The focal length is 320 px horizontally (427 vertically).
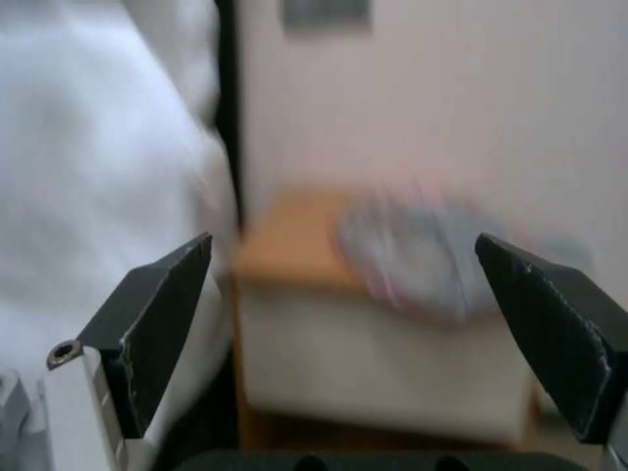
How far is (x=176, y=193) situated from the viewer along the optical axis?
0.118m

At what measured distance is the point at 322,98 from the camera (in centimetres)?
63.1

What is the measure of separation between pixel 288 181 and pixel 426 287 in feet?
1.371

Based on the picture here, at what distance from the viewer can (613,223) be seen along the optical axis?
623 mm

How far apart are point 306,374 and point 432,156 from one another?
1.376 ft

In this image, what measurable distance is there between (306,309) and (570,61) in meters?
0.589

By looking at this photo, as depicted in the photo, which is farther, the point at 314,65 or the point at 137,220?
the point at 314,65

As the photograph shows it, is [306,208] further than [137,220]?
Yes

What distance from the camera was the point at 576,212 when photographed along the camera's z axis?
626 millimetres

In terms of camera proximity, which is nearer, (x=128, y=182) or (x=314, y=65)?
(x=128, y=182)

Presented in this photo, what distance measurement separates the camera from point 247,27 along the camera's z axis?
2.010ft

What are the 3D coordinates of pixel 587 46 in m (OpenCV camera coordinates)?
(0.483, -0.250, 0.556)

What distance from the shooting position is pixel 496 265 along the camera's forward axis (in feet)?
0.365

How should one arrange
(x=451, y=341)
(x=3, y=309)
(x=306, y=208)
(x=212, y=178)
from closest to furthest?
(x=3, y=309)
(x=451, y=341)
(x=212, y=178)
(x=306, y=208)

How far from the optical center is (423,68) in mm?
597

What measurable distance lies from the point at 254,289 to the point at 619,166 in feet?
2.304

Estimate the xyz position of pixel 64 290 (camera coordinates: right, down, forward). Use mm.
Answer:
(-95, 16, 120)

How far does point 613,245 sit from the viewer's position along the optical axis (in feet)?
2.077

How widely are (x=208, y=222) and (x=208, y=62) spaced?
0.202 meters

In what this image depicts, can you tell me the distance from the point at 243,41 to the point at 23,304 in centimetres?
59.0

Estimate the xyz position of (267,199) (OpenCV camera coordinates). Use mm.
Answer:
(-101, -57, 694)

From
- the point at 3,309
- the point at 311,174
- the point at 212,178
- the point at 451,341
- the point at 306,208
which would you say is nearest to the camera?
the point at 3,309

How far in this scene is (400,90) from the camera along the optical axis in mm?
611
